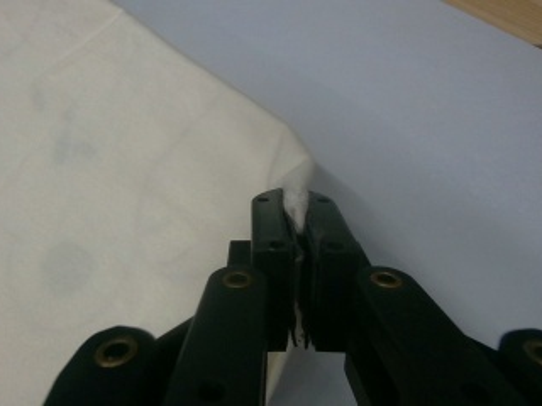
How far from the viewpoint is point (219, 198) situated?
159 millimetres

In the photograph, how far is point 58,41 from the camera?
0.689ft

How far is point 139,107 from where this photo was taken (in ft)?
0.605

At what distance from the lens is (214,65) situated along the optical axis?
0.643ft

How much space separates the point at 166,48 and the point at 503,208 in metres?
0.185

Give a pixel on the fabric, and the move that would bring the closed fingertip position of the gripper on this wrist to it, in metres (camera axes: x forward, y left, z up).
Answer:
(65, 170), offset (0.055, 0.100, 0.022)

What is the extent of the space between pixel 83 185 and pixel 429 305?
15.2 cm

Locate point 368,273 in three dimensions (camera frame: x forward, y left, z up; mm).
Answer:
(75, -20, -14)

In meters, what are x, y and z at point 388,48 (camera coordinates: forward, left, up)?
(0.197, -0.062, 0.082)

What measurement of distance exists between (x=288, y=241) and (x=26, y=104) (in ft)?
0.593

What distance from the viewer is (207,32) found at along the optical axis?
20.8cm

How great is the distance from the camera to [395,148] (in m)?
0.169

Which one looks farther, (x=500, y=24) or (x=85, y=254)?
(x=500, y=24)

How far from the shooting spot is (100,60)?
0.661 ft

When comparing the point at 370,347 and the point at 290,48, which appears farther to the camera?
the point at 290,48

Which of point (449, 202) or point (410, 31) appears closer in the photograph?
point (449, 202)

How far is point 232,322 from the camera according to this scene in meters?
0.062

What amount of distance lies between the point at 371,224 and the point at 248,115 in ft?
0.252
